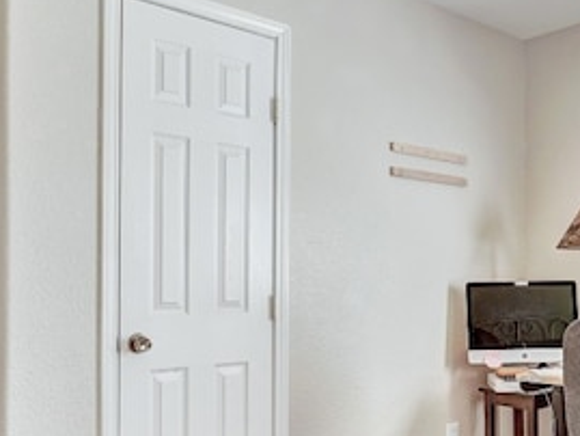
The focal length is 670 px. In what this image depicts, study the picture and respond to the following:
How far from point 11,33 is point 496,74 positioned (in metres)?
2.46

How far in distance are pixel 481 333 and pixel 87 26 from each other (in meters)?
2.11

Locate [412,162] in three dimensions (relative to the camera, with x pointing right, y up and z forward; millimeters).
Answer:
(576, 245, 3125)

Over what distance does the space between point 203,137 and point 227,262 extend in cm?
45

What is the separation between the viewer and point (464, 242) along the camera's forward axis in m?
3.32

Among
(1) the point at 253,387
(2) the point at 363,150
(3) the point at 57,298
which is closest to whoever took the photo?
(3) the point at 57,298

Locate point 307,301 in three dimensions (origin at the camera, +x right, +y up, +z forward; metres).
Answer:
(0.07, -0.34, 2.67)

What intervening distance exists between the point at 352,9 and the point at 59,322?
179 centimetres

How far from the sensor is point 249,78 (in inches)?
102

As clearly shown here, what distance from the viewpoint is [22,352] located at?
1976 millimetres

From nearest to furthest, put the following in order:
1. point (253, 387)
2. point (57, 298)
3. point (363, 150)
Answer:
point (57, 298), point (253, 387), point (363, 150)

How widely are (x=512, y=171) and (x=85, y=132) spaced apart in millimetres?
2340

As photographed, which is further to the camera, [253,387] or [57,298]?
[253,387]

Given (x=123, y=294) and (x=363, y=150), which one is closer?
(x=123, y=294)

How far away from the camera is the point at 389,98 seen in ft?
10.0

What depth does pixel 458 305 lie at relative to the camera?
3245 mm

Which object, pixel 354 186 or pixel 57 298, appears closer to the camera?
pixel 57 298

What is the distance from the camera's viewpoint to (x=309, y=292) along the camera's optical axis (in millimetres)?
2677

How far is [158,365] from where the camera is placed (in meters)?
2.25

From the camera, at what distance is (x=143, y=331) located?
2.23 m

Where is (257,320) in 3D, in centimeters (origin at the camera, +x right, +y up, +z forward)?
(-12, -39, 251)

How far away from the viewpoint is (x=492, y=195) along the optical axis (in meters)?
3.48

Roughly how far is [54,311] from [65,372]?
0.19 meters
